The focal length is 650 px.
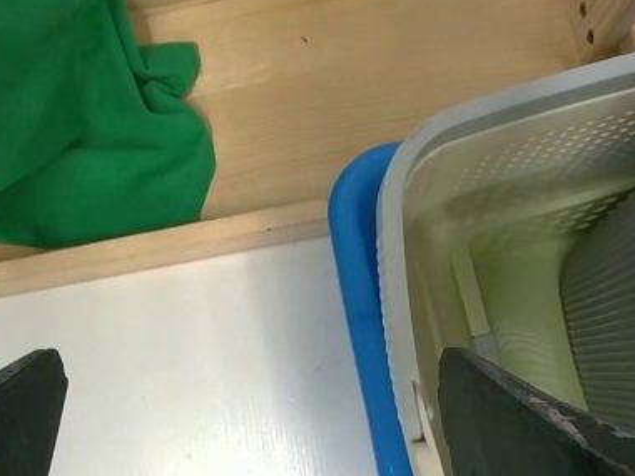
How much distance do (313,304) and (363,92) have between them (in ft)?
0.578

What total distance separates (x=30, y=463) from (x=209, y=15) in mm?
493

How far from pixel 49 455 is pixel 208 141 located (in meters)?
0.408

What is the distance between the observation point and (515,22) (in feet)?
1.786

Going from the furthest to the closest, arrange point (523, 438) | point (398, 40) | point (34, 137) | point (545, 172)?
point (398, 40)
point (34, 137)
point (545, 172)
point (523, 438)

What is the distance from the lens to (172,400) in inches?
19.31

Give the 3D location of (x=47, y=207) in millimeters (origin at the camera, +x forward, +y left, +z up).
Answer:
(491, 209, 24)

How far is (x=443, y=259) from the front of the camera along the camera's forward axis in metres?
0.391

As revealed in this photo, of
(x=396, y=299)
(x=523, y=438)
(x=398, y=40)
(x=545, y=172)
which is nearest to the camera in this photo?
(x=523, y=438)

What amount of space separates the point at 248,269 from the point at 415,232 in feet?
0.661

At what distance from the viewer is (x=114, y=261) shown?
0.468 meters

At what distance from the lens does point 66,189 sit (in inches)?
19.61

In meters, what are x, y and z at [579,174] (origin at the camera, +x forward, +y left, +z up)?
(0.377, -0.144, 0.035)

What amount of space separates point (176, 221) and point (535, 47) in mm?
316

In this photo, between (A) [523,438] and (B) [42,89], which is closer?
(A) [523,438]

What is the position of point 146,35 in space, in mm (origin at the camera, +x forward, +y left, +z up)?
(551, 146, 171)

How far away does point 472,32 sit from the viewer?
0.545 metres

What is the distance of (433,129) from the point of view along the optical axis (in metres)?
0.299

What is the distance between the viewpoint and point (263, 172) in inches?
20.62

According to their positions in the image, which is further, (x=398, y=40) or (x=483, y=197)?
(x=398, y=40)

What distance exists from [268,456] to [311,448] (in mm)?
33

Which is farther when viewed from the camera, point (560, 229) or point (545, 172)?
point (560, 229)

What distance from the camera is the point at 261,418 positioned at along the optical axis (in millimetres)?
485
